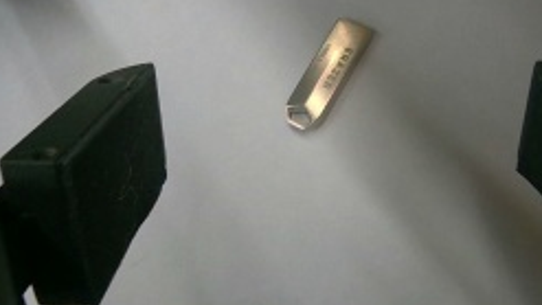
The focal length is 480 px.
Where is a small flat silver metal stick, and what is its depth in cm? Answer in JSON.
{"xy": [332, 73], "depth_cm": 15.1}
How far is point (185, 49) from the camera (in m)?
0.17
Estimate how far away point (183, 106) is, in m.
0.17
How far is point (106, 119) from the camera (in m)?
0.08
